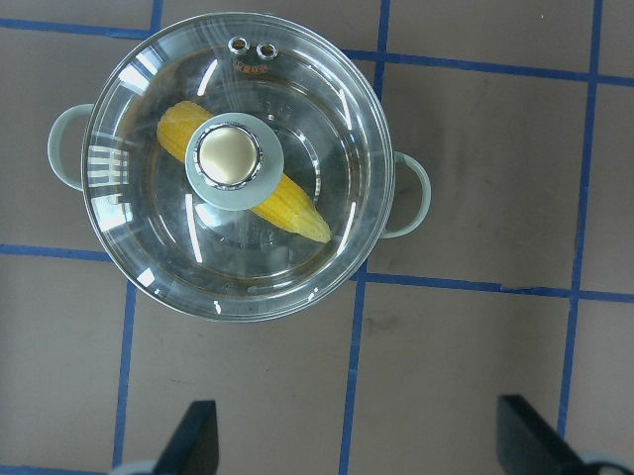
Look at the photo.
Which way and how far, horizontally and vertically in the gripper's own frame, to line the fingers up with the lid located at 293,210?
You'd move 3.6 cm left and 5.9 cm up.
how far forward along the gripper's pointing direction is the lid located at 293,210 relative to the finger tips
Approx. 25.4 cm.
